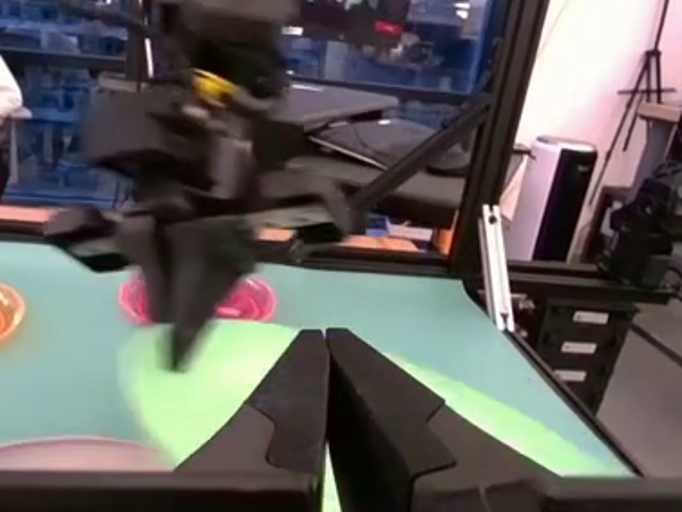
Checking: how far is the table seen at x=44, y=398 from the spot at x=605, y=436?
437 millimetres.
Looking from the camera, how much further away is the spot at x=525, y=243 than the table seen at x=44, y=398?
1250 millimetres.
How far back from the lens is the spot at x=605, y=436?
495 millimetres.
Is the spot at x=435, y=100 in excess of 9000 millimetres from the lens? Return a boolean.
False
What's the z-distance of the spot at x=80, y=214 from the camera?
335 millimetres.
